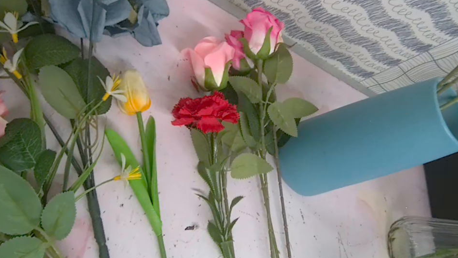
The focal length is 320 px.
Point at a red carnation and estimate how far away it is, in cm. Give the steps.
Position in the image: (200, 113)
Edge pixels: (174, 119), (236, 109)
Size in the image = sqrt((236 - 174)^2 + (119 - 109)^2) = 63 px
Physical size ≈ 6.7 cm
Distance from the camera = focal length * physical size / size in the image = 320 * 6.7 / 63 = 34.0 cm
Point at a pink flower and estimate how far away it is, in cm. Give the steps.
Position in the image: (210, 59)
Edge pixels: (193, 72), (234, 52)
Size in the image = sqrt((234 - 193)^2 + (72 - 52)^2) = 46 px
Physical size ≈ 5.4 cm
Distance from the camera = focal length * physical size / size in the image = 320 * 5.4 / 46 = 37.6 cm
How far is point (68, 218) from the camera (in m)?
0.270
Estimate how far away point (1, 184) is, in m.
0.238
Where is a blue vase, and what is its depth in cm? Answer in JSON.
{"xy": [393, 131], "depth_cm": 33.1}
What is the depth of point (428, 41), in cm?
55.8
